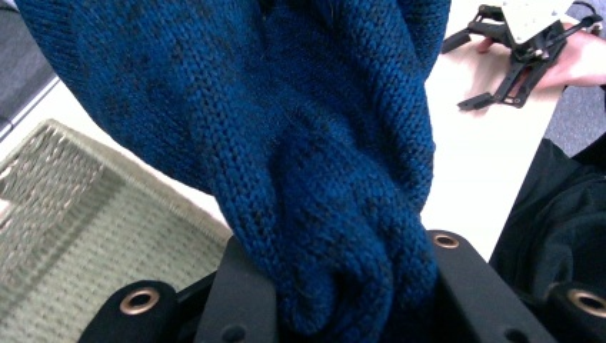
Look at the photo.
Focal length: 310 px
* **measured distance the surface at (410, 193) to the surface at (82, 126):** 46.3 centimetres
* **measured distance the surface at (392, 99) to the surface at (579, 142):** 145.1 centimetres
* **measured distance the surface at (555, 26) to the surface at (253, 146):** 40.4 centimetres
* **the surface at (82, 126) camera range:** 40.5 centimetres
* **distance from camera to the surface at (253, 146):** 6.8 centimetres
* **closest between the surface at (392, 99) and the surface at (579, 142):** the surface at (392, 99)
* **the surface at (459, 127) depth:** 42.3 centimetres
